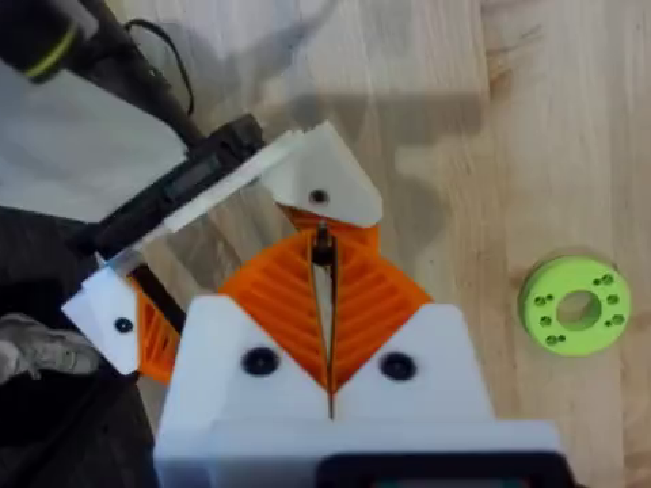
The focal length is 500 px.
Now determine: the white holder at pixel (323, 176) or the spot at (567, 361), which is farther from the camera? the spot at (567, 361)
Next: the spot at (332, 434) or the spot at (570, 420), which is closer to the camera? the spot at (332, 434)
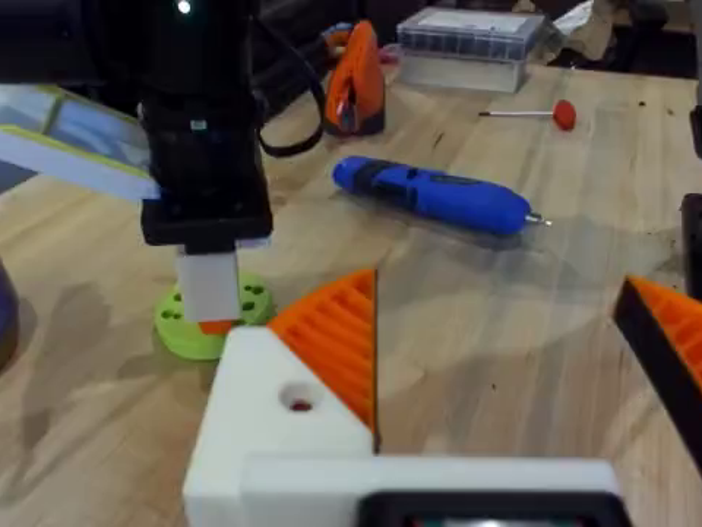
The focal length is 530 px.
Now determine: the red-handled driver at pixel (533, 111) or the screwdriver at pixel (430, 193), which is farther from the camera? the red-handled driver
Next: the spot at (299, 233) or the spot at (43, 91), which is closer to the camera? the spot at (43, 91)
